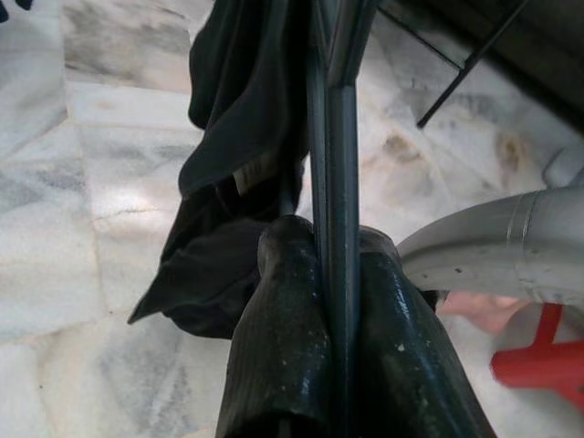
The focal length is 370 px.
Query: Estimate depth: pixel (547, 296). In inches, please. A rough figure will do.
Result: Approximately 12 in.
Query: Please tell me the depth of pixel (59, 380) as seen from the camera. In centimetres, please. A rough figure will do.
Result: It's 62 cm away.
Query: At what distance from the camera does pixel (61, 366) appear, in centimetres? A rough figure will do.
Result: 63 cm.
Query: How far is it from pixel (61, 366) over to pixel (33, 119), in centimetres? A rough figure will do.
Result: Looks like 53 cm.
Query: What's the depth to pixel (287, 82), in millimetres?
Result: It's about 103 mm away.
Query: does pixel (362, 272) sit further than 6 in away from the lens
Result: no
